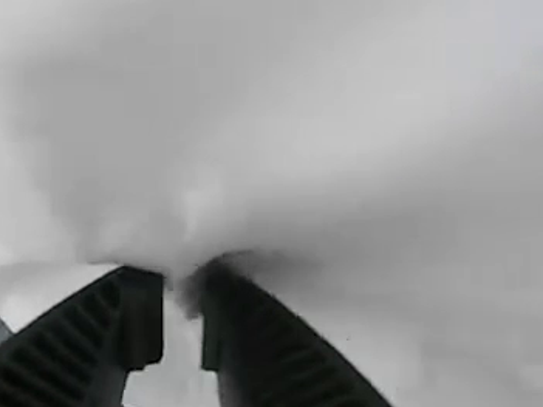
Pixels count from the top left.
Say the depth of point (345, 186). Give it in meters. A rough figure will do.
0.12 m.
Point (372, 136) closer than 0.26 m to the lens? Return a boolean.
true
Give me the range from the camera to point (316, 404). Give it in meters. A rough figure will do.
Roughly 0.10 m.
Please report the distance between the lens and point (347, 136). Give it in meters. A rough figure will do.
Estimated at 0.11 m.
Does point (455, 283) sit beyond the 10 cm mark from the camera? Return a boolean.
true
